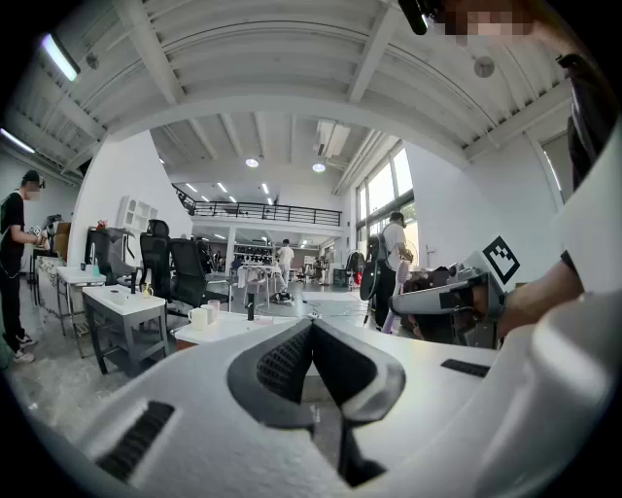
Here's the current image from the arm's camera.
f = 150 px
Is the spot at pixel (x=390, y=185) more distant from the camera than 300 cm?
Yes

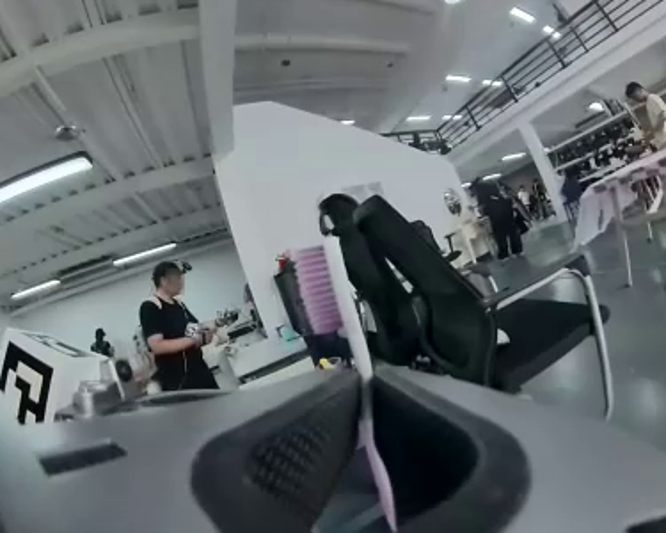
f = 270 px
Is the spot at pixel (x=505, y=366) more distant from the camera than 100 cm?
No

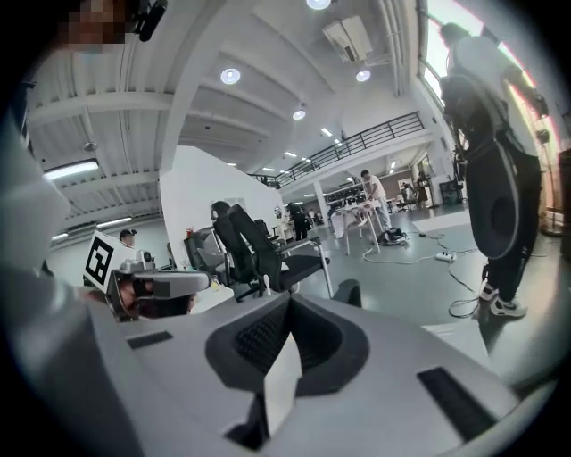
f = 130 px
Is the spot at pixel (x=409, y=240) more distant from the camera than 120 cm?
Yes

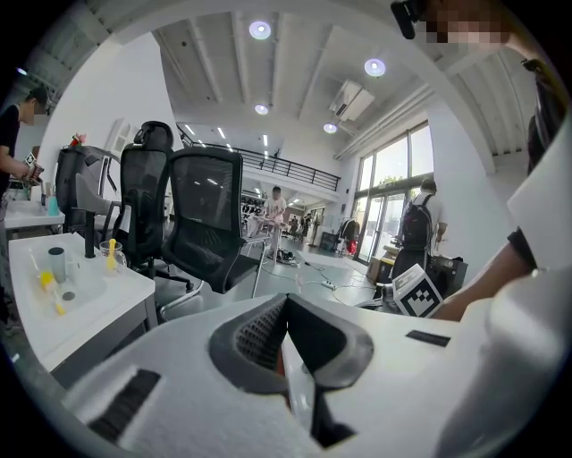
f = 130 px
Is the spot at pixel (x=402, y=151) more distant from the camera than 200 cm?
Yes

